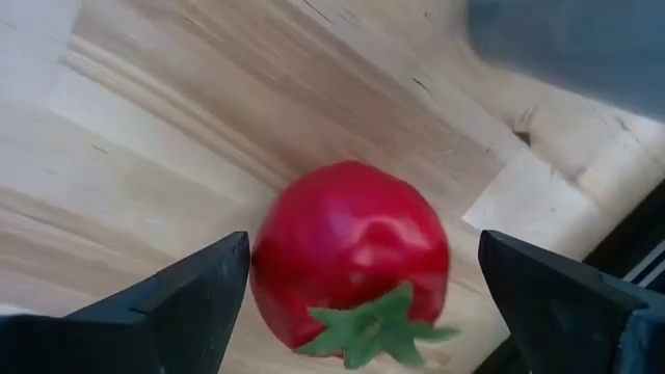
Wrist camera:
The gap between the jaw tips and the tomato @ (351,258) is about 0.6 inches.
